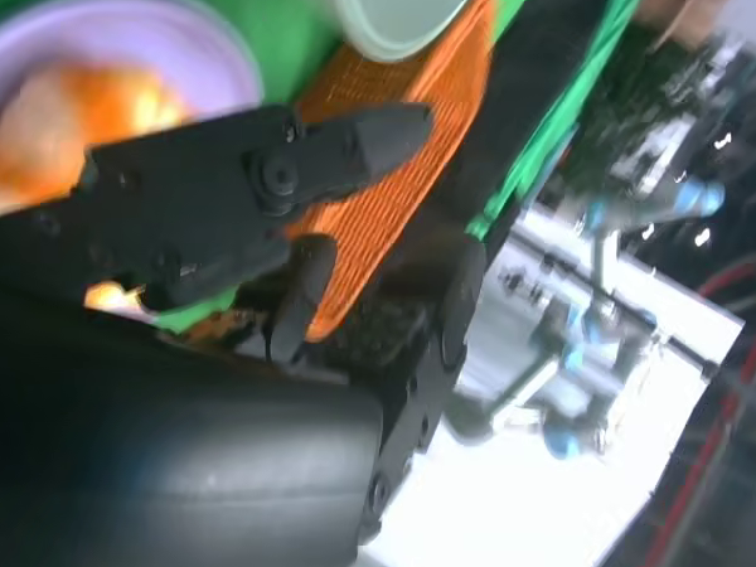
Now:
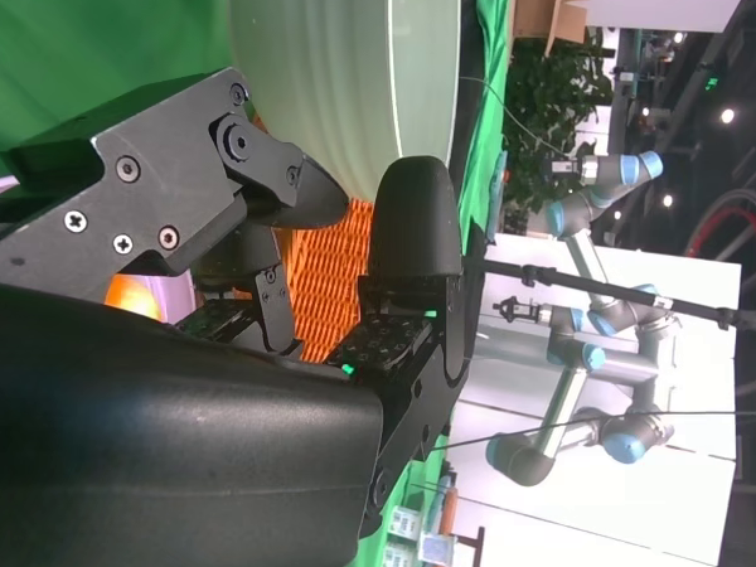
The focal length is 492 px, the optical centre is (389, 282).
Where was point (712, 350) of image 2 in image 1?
[679, 391]
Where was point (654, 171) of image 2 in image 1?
[707, 210]
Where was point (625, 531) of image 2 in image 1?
[530, 513]
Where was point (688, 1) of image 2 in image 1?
out of view
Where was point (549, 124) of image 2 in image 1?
[625, 119]
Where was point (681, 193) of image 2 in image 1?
[717, 236]
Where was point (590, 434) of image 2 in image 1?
[537, 422]
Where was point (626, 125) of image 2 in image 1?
[697, 149]
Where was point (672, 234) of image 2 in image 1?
[691, 267]
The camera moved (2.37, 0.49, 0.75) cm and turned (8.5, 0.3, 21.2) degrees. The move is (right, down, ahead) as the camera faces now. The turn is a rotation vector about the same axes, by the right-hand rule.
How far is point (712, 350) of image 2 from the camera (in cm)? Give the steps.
In image 1: (679, 391)
Lens distortion: small
With the camera's turn undone = (679, 391) rotated by (-8.5, -0.3, -21.2) degrees = (717, 351)
Shift in x = 717 - 712 = 5 px, too small to triangulate
Estimated depth ≈ 181.4 cm
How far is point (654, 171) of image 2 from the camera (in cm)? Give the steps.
In image 1: (707, 210)
Lens distortion: small
With the camera's turn undone = (707, 210) rotated by (-8.5, -0.3, -21.2) degrees = (662, 176)
Shift in x = 662 - 654 = 8 px, too small to triangulate
Estimated depth ≈ 125.2 cm
